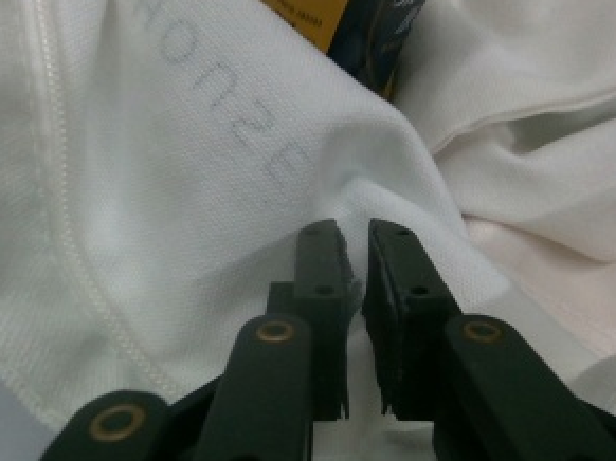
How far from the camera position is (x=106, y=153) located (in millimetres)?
97

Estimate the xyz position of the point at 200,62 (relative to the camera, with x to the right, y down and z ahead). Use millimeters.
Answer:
(-21, -33, 89)

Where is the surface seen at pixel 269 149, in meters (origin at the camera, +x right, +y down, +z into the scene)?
(-0.008, -0.016, 0.092)

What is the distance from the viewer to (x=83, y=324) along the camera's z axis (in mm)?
96

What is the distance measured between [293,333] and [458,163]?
3.94 inches

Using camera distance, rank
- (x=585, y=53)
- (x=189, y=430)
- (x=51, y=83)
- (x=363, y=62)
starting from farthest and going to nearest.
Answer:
(x=585, y=53), (x=363, y=62), (x=51, y=83), (x=189, y=430)

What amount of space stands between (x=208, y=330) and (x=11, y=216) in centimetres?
4.5

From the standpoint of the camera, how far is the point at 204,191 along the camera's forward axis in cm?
9.5

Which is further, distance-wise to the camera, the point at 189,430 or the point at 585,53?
the point at 585,53

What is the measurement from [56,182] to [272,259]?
0.152 feet

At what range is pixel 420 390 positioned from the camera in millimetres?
75

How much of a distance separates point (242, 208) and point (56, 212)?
38 mm

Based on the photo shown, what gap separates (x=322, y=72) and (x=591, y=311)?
155mm

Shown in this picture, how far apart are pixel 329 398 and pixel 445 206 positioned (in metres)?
0.056

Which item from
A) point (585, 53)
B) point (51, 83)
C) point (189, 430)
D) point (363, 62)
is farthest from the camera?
point (585, 53)

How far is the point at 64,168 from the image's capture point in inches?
3.65

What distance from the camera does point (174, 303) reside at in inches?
3.92

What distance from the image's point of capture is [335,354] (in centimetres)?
7.6

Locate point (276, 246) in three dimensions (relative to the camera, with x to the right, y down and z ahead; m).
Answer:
(-0.007, 0.003, 0.097)

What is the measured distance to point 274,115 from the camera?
0.091 metres

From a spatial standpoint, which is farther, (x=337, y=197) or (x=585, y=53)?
(x=585, y=53)

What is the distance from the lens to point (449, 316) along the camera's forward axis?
72mm

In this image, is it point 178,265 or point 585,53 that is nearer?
point 178,265
